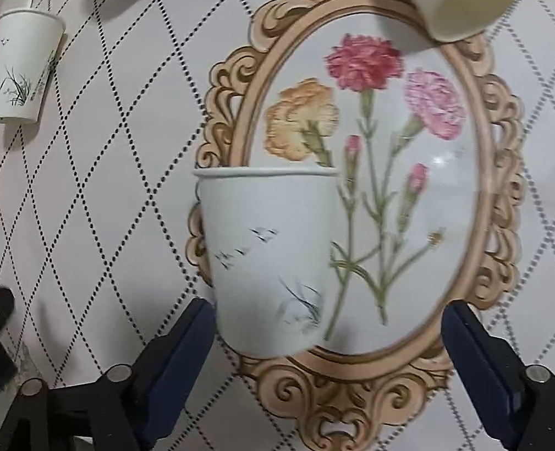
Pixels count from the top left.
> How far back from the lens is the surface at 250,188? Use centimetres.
13.7 centimetres.
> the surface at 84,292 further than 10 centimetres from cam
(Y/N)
Y.
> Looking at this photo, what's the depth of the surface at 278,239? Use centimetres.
14.1 centimetres.
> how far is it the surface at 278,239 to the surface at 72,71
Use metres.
0.242 metres.
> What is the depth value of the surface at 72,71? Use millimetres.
231 millimetres.
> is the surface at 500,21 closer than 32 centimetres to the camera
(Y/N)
Y.
